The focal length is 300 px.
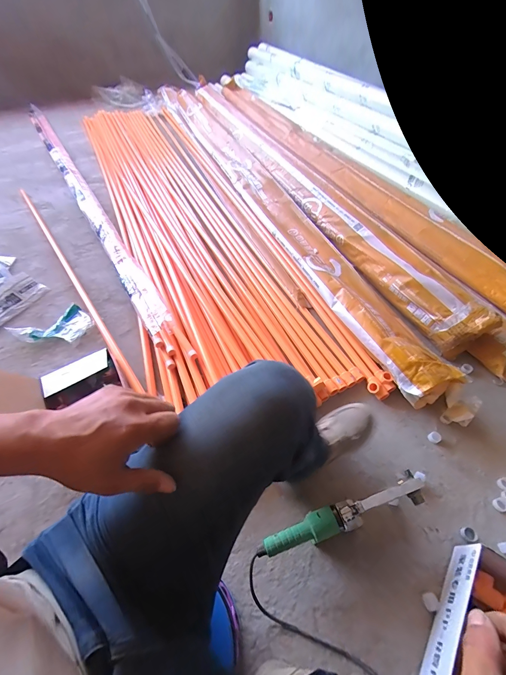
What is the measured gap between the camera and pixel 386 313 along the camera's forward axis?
1.050 metres

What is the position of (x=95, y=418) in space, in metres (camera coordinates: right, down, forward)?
(-0.154, 0.079, 0.293)

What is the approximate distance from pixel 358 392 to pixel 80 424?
2.621ft

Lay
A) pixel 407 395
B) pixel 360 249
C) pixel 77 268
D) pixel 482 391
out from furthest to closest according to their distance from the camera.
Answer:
pixel 77 268, pixel 360 249, pixel 482 391, pixel 407 395

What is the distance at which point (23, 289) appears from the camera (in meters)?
1.185

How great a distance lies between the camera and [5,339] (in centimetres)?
106.9

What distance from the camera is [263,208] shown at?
1.516 m

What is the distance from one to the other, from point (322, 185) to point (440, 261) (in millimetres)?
684

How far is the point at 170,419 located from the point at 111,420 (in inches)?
2.21

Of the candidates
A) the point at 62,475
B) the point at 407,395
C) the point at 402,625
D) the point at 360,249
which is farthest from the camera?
the point at 360,249

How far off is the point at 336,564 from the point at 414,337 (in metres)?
0.669

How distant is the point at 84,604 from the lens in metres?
0.314

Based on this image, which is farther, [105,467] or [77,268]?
[77,268]

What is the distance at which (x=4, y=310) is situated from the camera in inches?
44.44

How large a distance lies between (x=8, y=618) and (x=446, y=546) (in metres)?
0.814

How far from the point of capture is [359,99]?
2048 millimetres

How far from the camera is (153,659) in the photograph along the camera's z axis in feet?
1.028

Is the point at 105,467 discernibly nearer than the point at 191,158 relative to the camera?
Yes

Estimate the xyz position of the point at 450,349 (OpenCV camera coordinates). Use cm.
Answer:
(63.6, 3.8, 96.1)

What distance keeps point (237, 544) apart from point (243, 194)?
63.49 inches

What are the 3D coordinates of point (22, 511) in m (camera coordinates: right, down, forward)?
(-0.558, 0.423, 0.726)

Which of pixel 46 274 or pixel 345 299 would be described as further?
pixel 46 274

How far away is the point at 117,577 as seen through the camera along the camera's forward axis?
1.073ft
